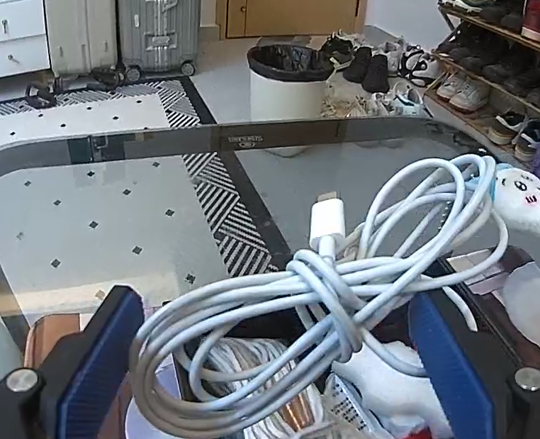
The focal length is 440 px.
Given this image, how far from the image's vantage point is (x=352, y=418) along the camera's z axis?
220mm

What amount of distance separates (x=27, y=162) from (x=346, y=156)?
1.288ft

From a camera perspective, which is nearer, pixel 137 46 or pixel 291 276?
pixel 291 276

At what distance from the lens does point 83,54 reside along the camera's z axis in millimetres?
1586

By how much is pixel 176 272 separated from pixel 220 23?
2165 millimetres

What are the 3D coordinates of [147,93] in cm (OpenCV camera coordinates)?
(-49.2, -49.0, 163.1)

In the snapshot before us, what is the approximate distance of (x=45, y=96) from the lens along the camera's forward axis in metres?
1.532

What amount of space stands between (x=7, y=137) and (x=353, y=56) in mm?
1544

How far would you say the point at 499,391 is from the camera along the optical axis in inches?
2.79

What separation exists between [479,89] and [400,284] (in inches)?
74.15

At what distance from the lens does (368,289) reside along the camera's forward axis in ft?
0.355

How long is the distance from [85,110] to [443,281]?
5.325 ft

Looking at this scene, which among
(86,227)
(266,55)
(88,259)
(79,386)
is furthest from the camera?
(266,55)

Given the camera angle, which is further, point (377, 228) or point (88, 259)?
point (88, 259)

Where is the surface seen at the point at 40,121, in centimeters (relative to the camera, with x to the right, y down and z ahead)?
(-84.7, -34.0, 141.0)

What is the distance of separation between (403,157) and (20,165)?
0.481m

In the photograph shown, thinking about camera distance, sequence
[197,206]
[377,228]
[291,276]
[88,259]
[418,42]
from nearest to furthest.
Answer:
[291,276] < [377,228] < [88,259] < [197,206] < [418,42]

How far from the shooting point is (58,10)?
1.421 meters

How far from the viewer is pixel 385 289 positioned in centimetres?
10.7

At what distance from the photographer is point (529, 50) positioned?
1402 millimetres

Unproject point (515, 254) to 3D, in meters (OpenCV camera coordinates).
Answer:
(0.241, 0.040, 0.381)

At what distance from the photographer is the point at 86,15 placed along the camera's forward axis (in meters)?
1.486

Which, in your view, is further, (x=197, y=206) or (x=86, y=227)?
(x=197, y=206)
